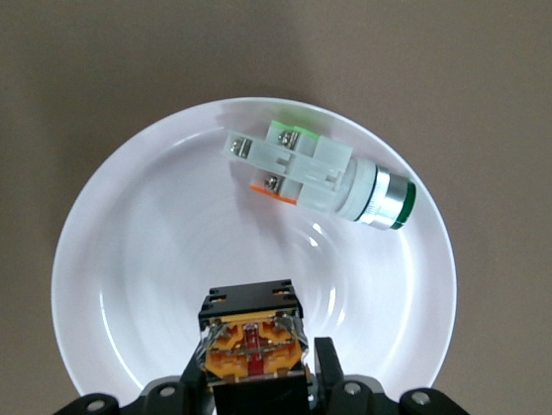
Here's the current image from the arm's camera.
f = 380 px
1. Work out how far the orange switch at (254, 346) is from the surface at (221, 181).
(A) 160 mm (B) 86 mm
B
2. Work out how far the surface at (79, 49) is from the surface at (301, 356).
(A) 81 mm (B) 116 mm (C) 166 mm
C
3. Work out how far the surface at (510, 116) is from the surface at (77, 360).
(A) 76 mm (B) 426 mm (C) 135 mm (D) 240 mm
D
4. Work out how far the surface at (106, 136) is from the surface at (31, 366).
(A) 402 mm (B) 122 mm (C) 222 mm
B
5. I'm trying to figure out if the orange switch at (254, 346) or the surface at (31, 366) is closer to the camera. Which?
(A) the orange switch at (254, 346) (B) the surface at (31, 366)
A
